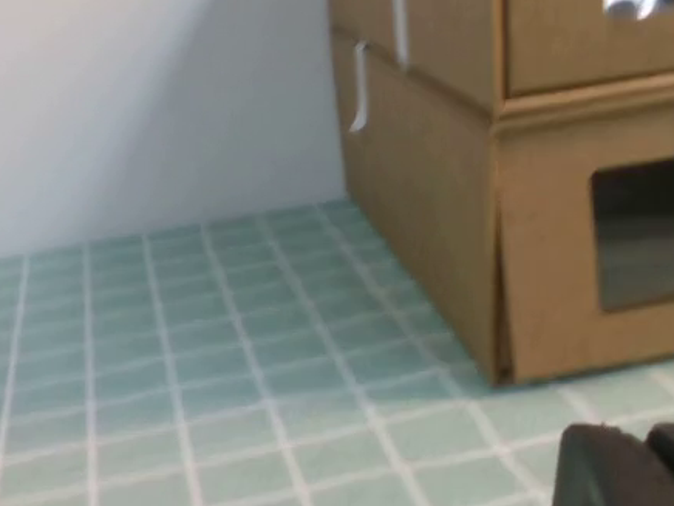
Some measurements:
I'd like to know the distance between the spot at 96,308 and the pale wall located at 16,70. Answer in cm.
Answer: I get 20.9 cm.
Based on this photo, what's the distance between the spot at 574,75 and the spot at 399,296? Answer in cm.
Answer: Somewhere around 21.5 cm.
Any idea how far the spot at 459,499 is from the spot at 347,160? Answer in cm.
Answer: 41.5 cm
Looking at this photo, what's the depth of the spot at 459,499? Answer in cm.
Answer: Its depth is about 41.9 cm.
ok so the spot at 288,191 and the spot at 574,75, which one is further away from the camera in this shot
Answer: Farther: the spot at 288,191
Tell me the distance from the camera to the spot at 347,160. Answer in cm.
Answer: Maybe 78.7 cm.
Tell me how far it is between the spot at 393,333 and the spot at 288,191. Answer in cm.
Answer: The distance is about 26.5 cm.
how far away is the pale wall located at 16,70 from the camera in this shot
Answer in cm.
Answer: Depth: 72.0 cm.
